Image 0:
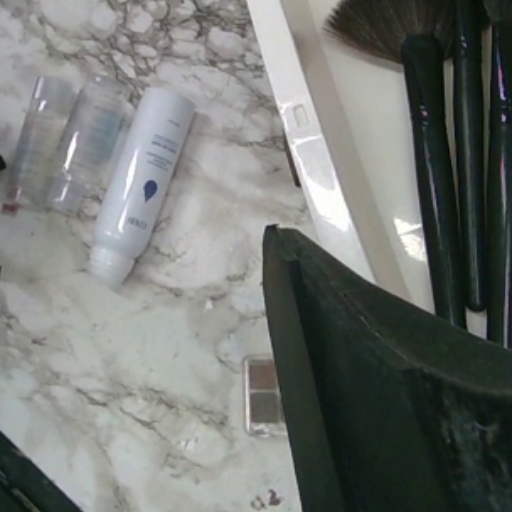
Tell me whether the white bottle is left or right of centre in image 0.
left
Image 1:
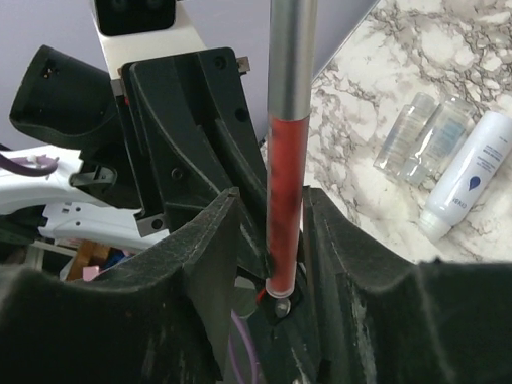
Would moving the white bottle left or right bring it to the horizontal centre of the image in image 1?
left
